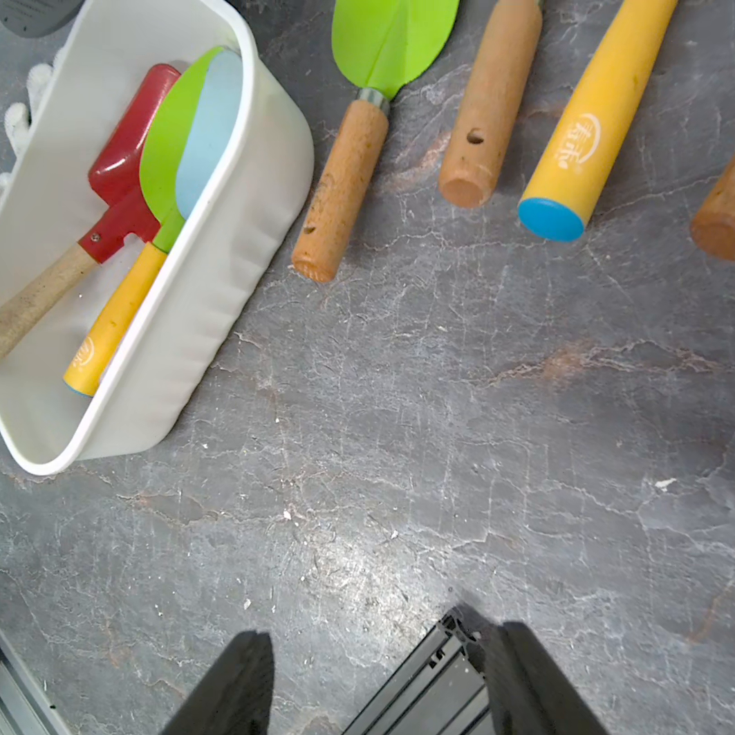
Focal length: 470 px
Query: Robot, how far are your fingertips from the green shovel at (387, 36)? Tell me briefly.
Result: The green shovel at (387, 36) lies roughly 10.3 in from the fingertips.
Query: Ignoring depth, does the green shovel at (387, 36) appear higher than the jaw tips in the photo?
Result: Yes.
